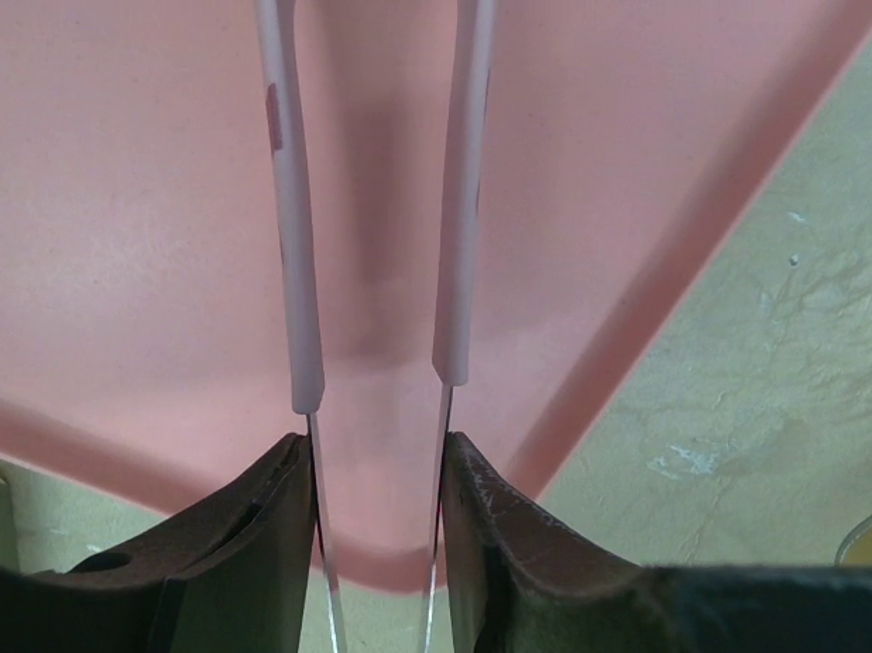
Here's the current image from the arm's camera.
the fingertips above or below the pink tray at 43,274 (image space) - below
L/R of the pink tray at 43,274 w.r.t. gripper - left
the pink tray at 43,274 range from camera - 15 centimeters
